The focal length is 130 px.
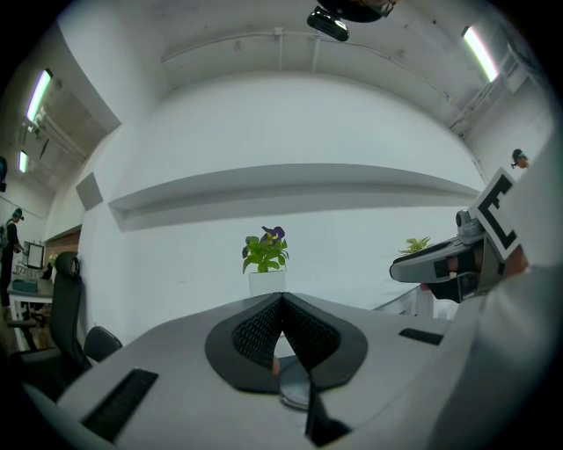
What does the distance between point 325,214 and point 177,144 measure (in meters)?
0.900

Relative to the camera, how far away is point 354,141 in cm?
57.3

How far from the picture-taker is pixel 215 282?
529mm

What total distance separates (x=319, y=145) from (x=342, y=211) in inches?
13.38

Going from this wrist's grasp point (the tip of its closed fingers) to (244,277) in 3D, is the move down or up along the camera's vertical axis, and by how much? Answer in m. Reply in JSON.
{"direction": "down", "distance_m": 0.169}

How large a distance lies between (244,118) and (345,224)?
792 mm

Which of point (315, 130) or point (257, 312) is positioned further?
point (315, 130)

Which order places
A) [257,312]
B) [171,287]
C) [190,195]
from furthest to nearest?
[190,195] > [171,287] > [257,312]

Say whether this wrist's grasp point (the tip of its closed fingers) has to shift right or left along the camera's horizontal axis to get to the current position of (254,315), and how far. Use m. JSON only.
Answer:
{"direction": "left", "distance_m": 0.023}

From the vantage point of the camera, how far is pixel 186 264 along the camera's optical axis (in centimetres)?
54.5

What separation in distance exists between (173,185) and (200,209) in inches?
6.97

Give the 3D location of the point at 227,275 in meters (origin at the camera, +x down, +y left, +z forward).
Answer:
(0.218, 0.232, 0.540)

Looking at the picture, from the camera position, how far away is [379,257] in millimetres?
571

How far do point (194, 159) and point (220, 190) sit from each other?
0.643 feet

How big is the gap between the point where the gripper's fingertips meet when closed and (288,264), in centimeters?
46.5

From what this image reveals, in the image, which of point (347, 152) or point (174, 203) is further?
point (174, 203)

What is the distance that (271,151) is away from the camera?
20.93 inches

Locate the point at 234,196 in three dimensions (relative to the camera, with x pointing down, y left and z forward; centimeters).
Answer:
(-14.9, 23.2, 64.4)

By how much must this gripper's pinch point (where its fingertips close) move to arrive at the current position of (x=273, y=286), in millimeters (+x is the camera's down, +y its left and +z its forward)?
(51, 20, 104)

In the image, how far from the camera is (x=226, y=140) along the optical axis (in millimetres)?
560

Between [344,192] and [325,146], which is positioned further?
[344,192]

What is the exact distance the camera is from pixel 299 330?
0.076 metres

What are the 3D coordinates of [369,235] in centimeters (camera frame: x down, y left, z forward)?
(5.2, -44.9, 60.1)

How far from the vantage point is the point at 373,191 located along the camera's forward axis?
0.676 metres

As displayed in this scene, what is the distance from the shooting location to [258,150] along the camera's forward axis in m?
0.534

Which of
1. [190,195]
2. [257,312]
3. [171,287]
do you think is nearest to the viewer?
[257,312]

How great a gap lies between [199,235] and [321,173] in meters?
0.656
